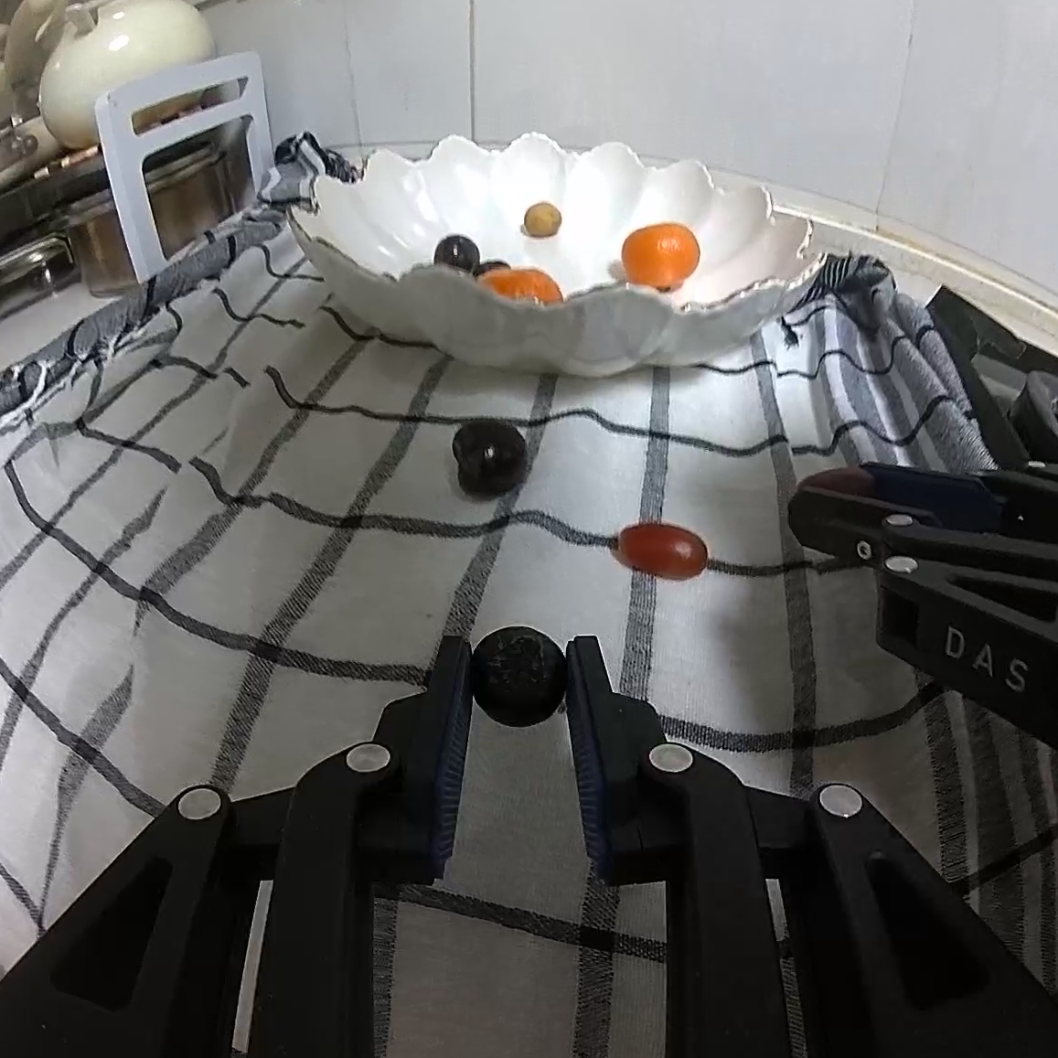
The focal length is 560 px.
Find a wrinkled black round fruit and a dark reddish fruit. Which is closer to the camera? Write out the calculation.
Wrinkled black round fruit: at (516, 669), depth ≈ 10.8 cm
Dark reddish fruit: at (658, 550), depth ≈ 17.7 cm
Depths: 10.8 < 17.7
Answer: wrinkled black round fruit
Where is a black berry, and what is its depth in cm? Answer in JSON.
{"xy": [455, 252], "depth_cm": 29.8}
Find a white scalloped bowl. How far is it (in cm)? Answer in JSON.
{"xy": [374, 231], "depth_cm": 30.5}
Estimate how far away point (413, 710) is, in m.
0.092
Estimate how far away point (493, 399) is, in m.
0.246
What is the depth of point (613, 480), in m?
0.210
